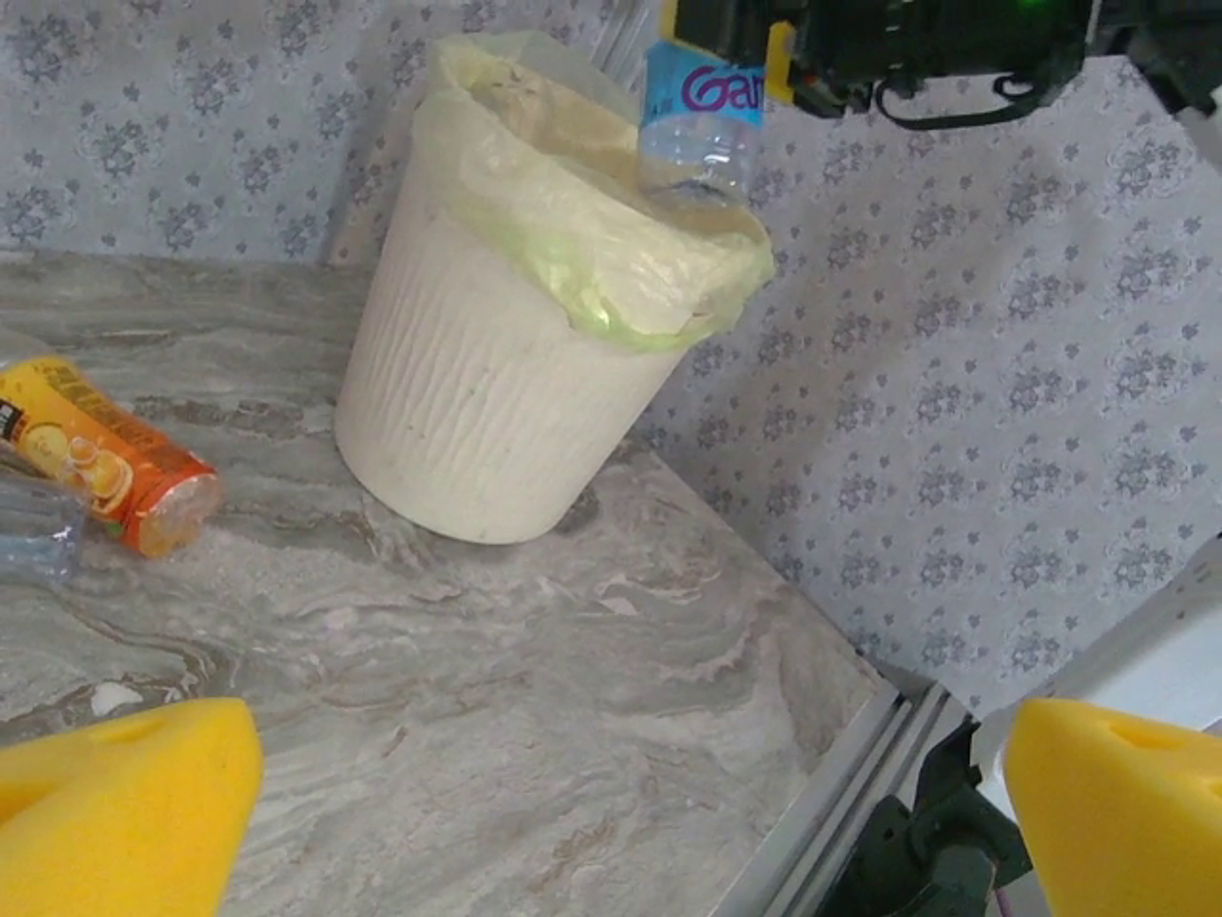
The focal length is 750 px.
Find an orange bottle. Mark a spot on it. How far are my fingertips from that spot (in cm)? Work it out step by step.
Where the fingertips would meet: pixel (630, 741), depth: about 9.3 cm
Orange bottle: pixel (96, 459), depth: about 41.9 cm
Ahead = object depth - fingertip depth = 41.9 - 9.3 = 32.6 cm
Right of the fingertips: about -29.8 cm
Down from the fingertips: about -3.5 cm
Straight-line distance = sqrt(ahead^2 + right^2 + down^2) = sqrt(32.6^2 + (-29.8)^2 + (-3.5)^2) = 44.3 cm
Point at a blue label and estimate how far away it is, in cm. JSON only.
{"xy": [701, 96], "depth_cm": 42.1}
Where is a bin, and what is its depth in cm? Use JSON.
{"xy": [497, 383], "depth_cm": 49.9}
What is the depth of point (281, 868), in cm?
36.2
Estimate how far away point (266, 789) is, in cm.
38.6
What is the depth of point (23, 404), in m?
0.423
